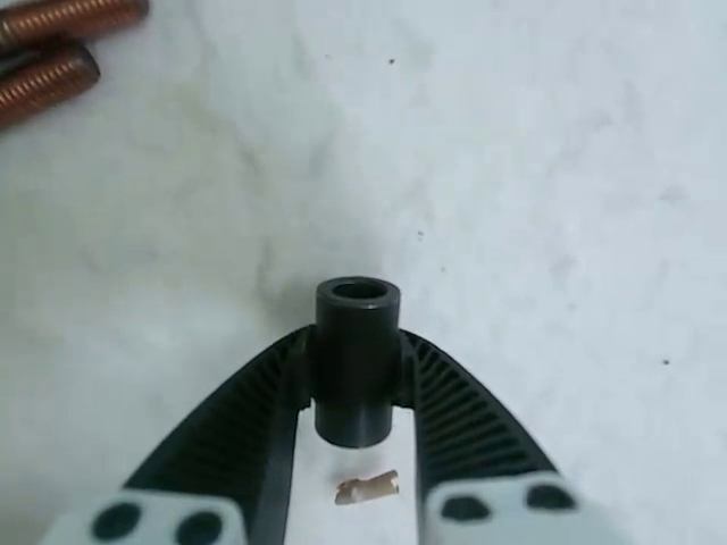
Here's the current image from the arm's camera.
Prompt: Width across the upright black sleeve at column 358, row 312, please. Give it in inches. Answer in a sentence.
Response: The upright black sleeve at column 358, row 312 measures 0.8 in across.

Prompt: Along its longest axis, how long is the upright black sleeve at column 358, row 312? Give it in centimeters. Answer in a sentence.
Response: The span of the upright black sleeve at column 358, row 312 along its longest direction is 4.1 cm.

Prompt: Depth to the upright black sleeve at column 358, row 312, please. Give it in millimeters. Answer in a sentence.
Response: Measured from the camera, the upright black sleeve at column 358, row 312 is 110 mm away.

